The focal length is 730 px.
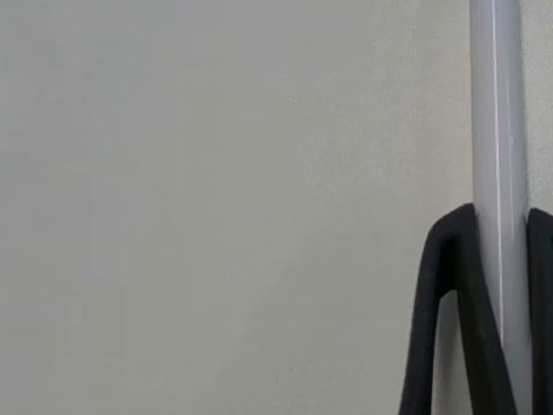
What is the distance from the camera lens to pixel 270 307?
5.22 inches

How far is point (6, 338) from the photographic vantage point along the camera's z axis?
15.0 centimetres

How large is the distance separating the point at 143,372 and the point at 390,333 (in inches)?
1.78

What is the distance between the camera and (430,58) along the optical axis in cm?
14.0

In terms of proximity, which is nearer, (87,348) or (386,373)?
(386,373)

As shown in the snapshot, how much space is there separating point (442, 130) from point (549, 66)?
0.077ft

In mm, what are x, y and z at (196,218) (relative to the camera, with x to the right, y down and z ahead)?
(-14, 2, 145)

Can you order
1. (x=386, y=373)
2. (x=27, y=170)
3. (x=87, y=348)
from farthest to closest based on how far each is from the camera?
(x=27, y=170)
(x=87, y=348)
(x=386, y=373)

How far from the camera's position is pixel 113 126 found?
0.525 ft

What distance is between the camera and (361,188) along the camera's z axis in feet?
0.443

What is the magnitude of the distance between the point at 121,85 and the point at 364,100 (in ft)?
0.171

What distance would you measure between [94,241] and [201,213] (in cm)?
2.2

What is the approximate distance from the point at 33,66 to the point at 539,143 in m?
0.109

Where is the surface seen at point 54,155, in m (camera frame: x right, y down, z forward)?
(-0.043, -0.010, 0.162)

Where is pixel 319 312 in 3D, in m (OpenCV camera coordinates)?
(0.008, 0.018, 0.129)

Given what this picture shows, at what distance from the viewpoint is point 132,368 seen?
13.8 centimetres

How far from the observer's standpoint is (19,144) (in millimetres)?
166

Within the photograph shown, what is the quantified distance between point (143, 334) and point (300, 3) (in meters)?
0.073

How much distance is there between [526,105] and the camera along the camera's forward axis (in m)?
0.129

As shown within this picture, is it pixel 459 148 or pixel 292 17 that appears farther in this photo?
pixel 292 17

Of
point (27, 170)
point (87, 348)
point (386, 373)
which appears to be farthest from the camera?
point (27, 170)

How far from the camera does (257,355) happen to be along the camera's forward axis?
130 millimetres

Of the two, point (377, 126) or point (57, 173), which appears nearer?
point (377, 126)
